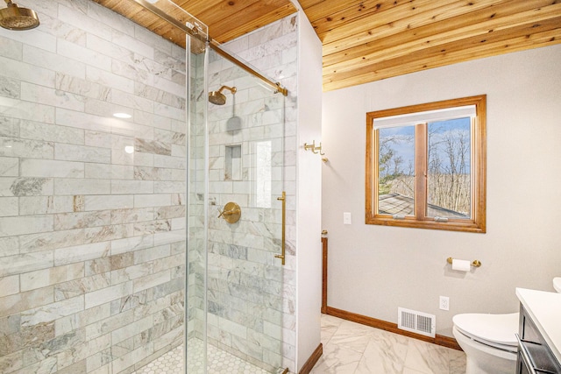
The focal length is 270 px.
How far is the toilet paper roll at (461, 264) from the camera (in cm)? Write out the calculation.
Edges: (451, 264), (471, 266)
Physical size ≈ 16.0 cm
Apparent size = √((471 - 451)² + (266 - 264)²) = 20 px
Depth = focal length × physical size / apparent size = 270 × 16.0 / 20 = 216.0 cm
